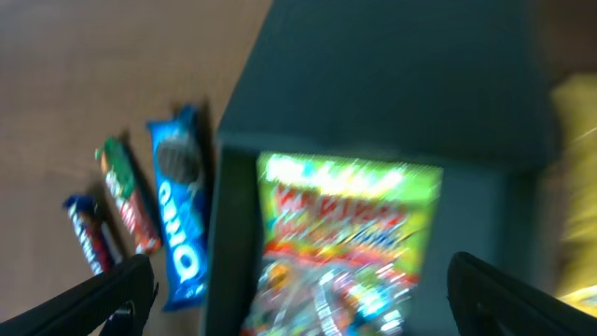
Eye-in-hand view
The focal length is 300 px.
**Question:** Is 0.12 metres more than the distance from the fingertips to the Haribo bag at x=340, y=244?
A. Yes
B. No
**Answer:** B.

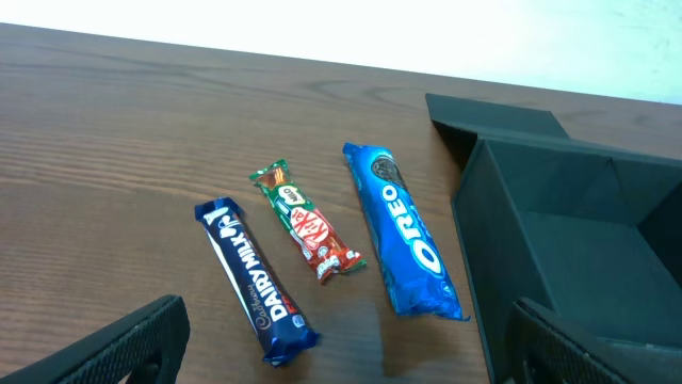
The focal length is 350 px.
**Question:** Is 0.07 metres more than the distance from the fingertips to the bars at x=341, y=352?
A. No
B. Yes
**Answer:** A.

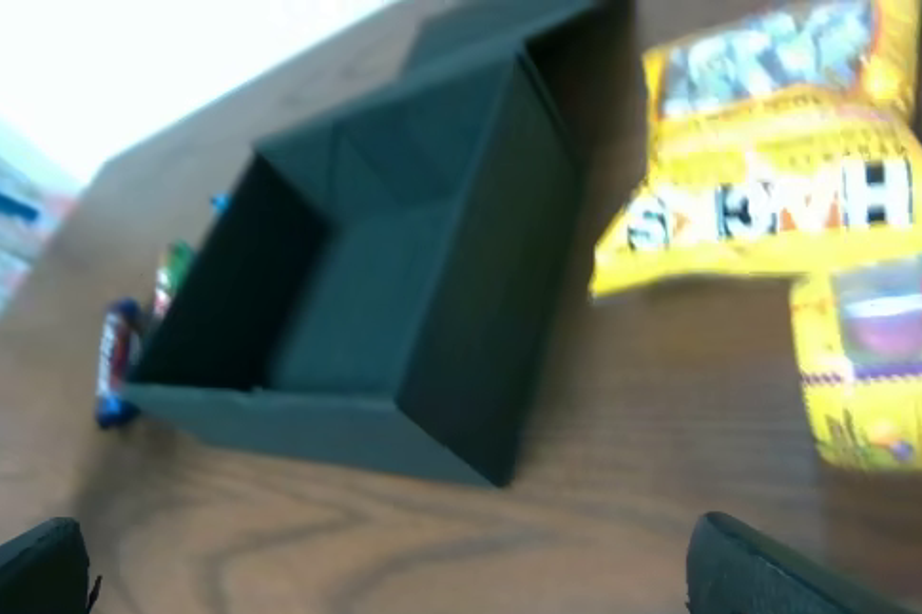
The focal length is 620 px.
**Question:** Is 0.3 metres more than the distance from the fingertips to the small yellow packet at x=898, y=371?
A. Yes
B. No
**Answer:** A.

